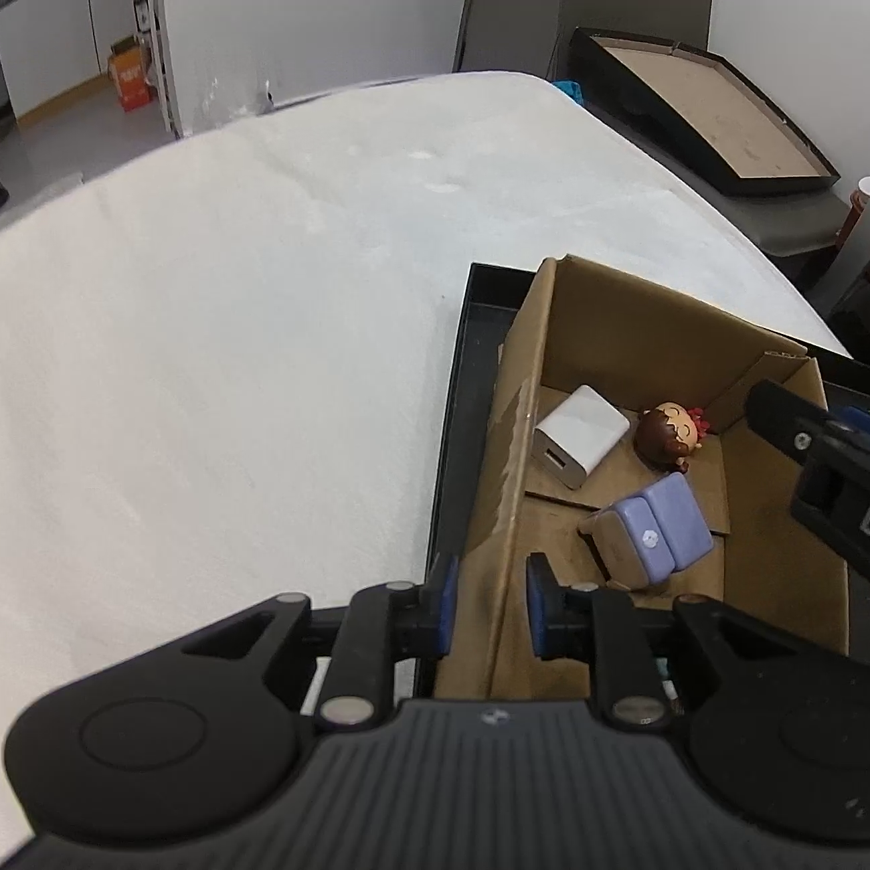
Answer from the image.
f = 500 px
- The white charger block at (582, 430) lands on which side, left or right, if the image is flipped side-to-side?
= left
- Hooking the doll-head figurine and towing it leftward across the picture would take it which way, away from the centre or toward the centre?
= toward the centre
